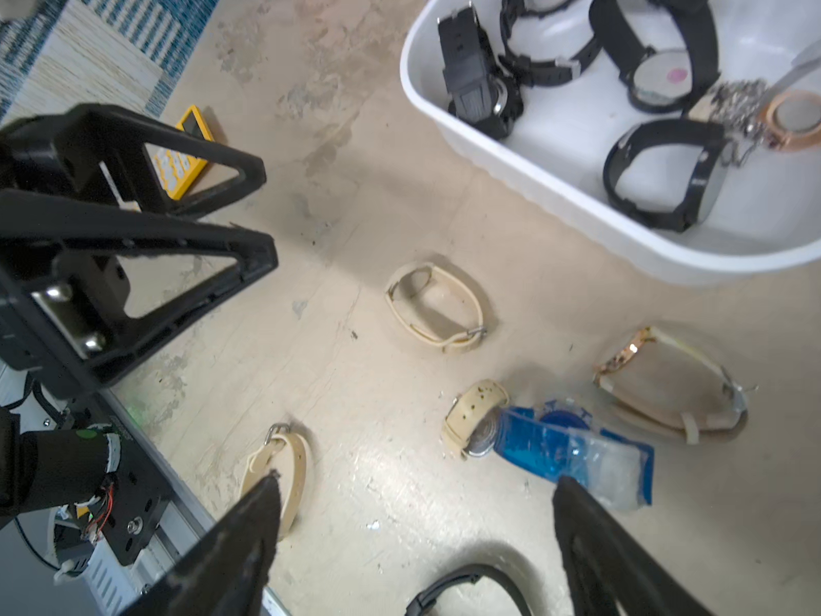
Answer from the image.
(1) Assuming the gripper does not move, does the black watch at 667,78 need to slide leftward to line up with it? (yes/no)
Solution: Yes
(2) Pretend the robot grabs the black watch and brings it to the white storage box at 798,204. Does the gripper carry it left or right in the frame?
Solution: Right
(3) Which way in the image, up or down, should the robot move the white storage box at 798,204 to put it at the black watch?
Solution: Up
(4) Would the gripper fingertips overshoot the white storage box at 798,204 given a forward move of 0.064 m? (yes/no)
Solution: No
